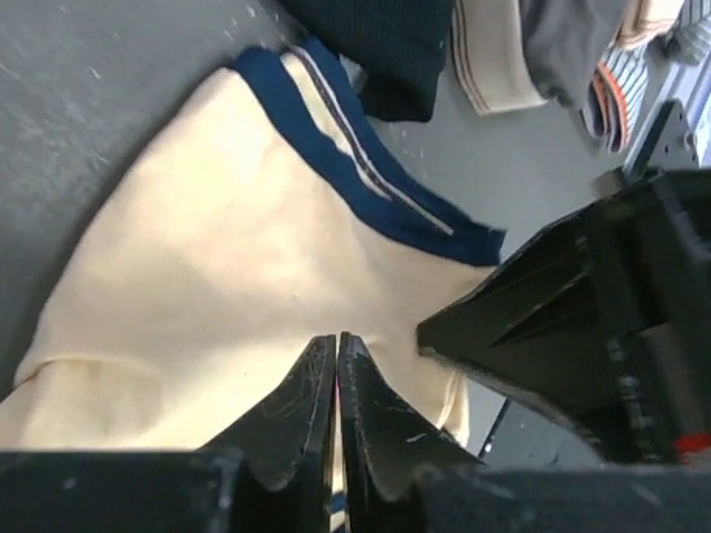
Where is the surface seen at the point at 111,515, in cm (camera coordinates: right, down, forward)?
(-1.3, 1.3, 3.1)

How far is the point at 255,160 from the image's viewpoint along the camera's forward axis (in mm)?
206

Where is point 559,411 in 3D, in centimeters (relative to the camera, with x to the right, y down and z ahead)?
(5.8, 4.1, 17.5)

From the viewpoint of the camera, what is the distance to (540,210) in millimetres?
357

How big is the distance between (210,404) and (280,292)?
46 millimetres

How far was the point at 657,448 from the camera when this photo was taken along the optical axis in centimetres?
14.3

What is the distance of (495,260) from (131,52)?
6.16 inches

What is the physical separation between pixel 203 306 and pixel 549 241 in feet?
0.375

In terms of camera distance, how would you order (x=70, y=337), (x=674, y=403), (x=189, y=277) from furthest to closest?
(x=189, y=277) → (x=70, y=337) → (x=674, y=403)

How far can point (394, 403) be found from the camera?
3.93 inches

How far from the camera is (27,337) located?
0.164m

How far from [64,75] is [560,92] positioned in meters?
0.210

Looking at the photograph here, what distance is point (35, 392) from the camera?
0.157 meters

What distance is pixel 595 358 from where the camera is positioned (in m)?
0.181

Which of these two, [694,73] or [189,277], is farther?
[694,73]

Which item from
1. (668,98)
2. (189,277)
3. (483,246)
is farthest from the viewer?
(668,98)

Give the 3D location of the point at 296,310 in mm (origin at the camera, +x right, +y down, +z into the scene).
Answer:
(-21, 16, 216)

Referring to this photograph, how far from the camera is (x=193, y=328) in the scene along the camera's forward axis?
0.190m

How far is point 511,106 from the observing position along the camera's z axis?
0.977 ft

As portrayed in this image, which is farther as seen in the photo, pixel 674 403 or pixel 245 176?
pixel 245 176

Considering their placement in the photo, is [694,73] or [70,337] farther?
[694,73]

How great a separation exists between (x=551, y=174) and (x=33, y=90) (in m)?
0.287
